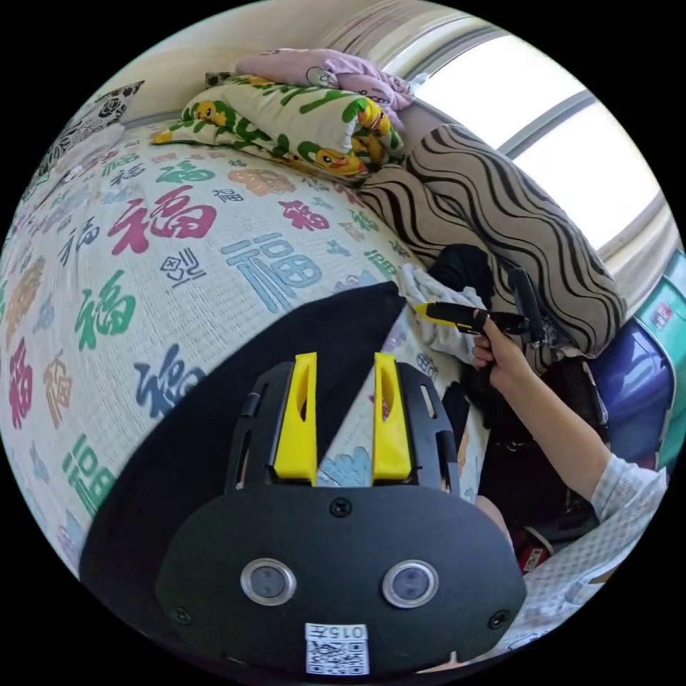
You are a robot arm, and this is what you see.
How far from the camera would you say point column 307, row 479 is?
=> Close to 6.1 centimetres.
How far from the camera would you say point column 458, row 236 is?
=> Close to 50.4 centimetres.
How far from the camera would you say point column 280, row 373 is?
=> Close to 10.0 centimetres.
How far from the camera would you say point column 396, row 417 is?
=> Close to 7.9 centimetres.
How far from the camera would you say point column 198, row 328 is?
=> Close to 16.2 centimetres.
How far from the camera would you say point column 362, row 319 is?
=> Close to 29.0 centimetres.
